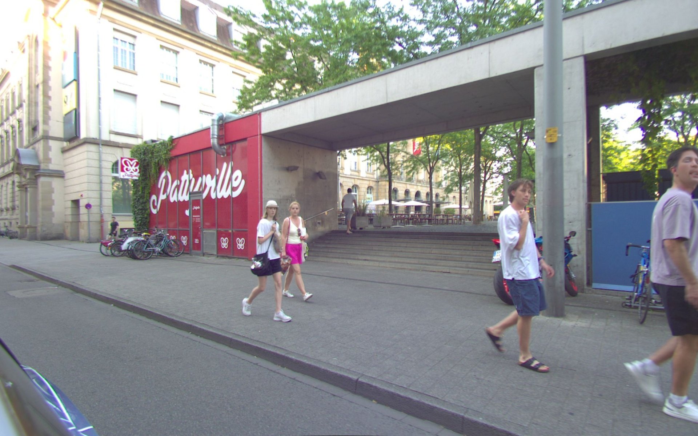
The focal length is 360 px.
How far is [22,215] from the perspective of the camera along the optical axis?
3079 cm

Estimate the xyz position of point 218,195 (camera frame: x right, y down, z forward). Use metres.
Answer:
(-4.83, -0.81, 13.98)

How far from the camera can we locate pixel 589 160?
6.49 meters

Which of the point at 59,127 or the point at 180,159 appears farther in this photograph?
the point at 59,127

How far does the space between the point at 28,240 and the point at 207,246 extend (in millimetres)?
23743

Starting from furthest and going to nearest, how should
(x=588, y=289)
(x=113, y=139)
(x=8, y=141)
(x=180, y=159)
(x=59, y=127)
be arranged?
(x=8, y=141)
(x=59, y=127)
(x=113, y=139)
(x=180, y=159)
(x=588, y=289)

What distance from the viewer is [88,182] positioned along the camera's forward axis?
25799 millimetres

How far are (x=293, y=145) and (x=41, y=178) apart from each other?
85.8 ft

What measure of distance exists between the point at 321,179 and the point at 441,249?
5.70 metres

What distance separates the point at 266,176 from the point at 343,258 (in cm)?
381

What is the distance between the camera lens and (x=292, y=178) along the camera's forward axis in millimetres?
13265

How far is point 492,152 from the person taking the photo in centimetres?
3403

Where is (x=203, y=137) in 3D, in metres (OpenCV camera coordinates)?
(-5.57, -3.09, 14.47)

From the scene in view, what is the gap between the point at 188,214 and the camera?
50.8 ft

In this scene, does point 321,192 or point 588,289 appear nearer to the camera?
point 588,289

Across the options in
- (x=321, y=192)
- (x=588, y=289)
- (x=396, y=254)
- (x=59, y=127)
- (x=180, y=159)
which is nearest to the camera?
(x=588, y=289)

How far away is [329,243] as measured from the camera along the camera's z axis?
531 inches

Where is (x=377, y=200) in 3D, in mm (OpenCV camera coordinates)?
(4957, -2318, 53805)

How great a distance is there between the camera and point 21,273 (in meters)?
12.0

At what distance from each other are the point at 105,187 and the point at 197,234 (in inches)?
653

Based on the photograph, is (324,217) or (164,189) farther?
(164,189)

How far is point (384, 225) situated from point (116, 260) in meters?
11.9

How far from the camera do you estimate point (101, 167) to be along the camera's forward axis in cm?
2636
